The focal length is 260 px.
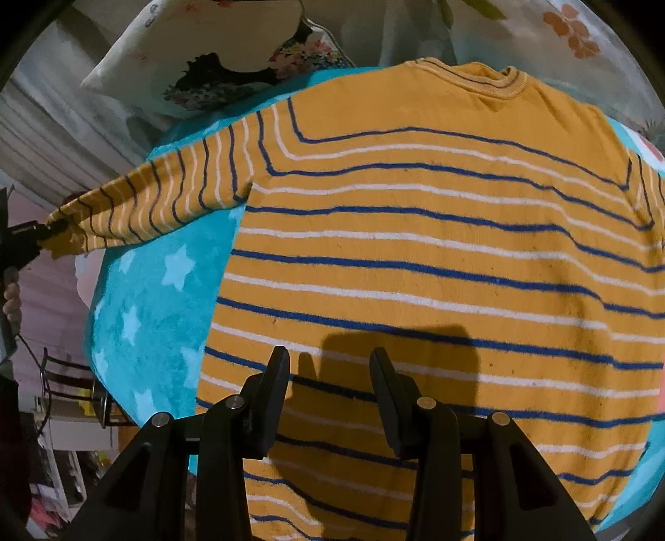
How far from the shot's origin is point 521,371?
0.368ft

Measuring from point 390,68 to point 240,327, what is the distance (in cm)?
30.0

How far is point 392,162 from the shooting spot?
0.596 feet

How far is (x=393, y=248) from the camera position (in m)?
0.163

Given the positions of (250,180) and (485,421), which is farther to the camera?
(250,180)

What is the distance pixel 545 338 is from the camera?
111 mm

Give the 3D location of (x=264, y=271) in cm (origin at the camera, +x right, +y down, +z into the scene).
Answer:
(-4.9, -0.9, 18.7)

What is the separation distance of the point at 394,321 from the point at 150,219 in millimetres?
298

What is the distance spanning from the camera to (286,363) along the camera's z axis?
0.116m

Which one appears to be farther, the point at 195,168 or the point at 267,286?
the point at 195,168

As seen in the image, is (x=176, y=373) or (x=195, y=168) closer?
(x=176, y=373)

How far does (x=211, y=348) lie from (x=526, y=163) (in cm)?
29.1

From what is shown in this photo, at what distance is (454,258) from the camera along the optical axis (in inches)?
5.82

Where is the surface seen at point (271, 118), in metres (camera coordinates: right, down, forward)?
(-0.067, -0.185, 0.241)

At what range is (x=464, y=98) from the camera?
176 mm

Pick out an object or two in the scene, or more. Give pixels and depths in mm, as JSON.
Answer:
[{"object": "teal star blanket", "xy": [153, 300], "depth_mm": 234}, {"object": "sleeve", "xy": [166, 199], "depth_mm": 252}, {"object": "orange sweater", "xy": [437, 258], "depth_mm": 151}]

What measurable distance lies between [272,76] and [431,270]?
0.326 meters

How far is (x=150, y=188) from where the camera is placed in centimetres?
26.0
